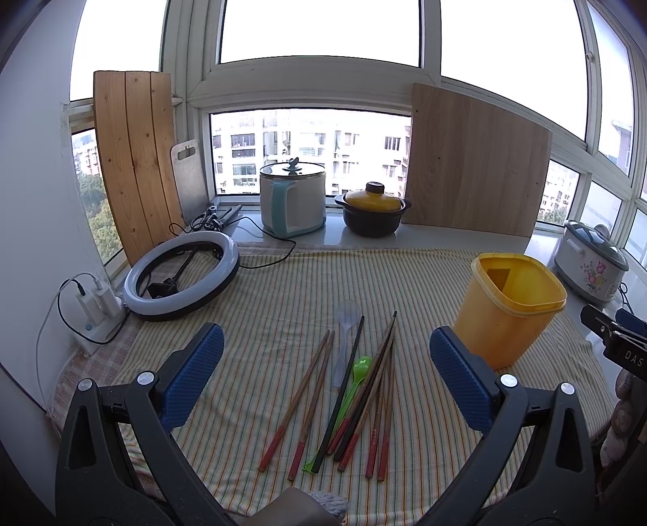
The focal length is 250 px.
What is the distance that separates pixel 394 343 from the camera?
337 mm

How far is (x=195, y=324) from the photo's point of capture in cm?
34.0

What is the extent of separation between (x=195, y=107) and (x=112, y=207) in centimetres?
41.6

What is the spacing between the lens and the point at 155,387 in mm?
59

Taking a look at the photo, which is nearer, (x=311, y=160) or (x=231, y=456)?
(x=231, y=456)

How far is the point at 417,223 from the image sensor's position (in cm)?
70.4

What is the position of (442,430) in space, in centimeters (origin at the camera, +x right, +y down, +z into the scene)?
(13.9, 20.5, 21.6)

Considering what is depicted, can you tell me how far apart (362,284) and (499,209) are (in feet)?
1.906

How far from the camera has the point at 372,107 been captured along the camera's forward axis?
23.43 inches

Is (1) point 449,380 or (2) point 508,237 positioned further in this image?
(2) point 508,237

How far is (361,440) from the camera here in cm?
21.5

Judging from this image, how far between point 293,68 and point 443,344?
70.5 cm

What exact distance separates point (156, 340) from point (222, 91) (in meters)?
0.643

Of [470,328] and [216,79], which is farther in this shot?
[216,79]

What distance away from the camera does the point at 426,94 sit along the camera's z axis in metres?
0.524

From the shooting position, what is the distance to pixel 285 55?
20.55 inches

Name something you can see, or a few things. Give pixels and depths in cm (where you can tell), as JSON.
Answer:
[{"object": "charger", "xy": [96, 308]}, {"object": "yellow tub", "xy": [505, 308], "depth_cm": 20.7}, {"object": "clear plastic spoon", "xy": [345, 336]}, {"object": "rice cooker", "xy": [294, 200], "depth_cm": 54.1}, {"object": "yellow-lidded clay pot", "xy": [374, 208], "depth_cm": 57.6}, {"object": "green plastic spoon", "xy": [356, 377], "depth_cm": 28.5}]

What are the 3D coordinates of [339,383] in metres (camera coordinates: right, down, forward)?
(0.019, 0.158, 0.279)
